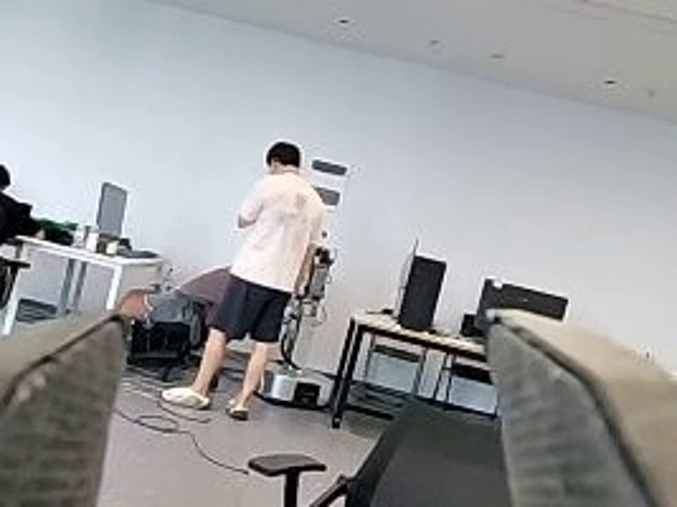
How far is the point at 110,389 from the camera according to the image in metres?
0.091

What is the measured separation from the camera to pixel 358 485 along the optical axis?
1.617 metres

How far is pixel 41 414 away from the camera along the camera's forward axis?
72 millimetres

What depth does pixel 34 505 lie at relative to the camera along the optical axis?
0.070 m

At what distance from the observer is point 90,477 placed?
84mm

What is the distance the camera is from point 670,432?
6.8 centimetres

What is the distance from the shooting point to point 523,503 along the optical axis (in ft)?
0.287

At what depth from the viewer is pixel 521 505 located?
89 millimetres

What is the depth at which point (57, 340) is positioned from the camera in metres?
0.079
